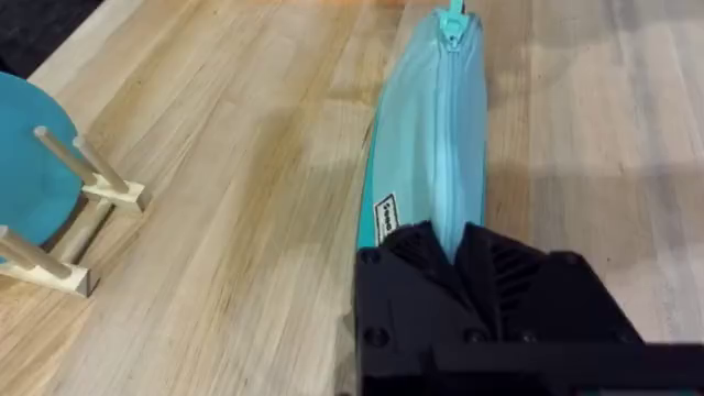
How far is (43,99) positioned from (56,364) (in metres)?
0.163

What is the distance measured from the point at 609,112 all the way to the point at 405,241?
298mm

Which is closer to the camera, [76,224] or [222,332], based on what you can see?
[222,332]

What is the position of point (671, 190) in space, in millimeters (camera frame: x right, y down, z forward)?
(256, -9, 318)

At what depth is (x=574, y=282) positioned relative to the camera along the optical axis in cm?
14.5

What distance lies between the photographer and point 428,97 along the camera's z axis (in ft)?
0.700

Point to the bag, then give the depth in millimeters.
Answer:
(433, 143), 200 millimeters

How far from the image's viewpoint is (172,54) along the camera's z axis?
38.9cm

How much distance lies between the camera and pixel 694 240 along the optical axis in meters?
0.295

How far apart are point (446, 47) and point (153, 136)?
24.6 centimetres

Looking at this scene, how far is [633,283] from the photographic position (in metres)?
0.276

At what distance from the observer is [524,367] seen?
0.100m

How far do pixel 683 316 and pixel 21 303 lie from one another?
43.4cm

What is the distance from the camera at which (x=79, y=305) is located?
0.260 metres

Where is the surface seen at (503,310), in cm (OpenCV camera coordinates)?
(5.4, 3.8, 14.1)

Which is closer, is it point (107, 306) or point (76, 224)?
point (107, 306)

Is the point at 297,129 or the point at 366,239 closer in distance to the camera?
the point at 366,239

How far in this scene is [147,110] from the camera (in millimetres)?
350
